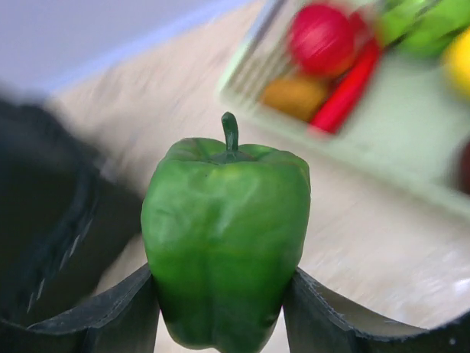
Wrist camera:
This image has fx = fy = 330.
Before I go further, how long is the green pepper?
Roughly 8.3 cm.
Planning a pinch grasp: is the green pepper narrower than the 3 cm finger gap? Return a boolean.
False
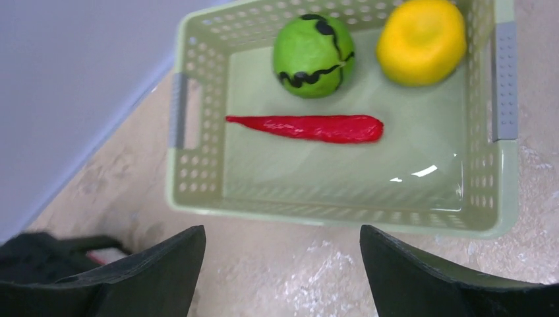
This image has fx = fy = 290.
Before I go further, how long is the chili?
Roughly 13.8 cm.
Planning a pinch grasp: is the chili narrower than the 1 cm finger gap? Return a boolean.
False
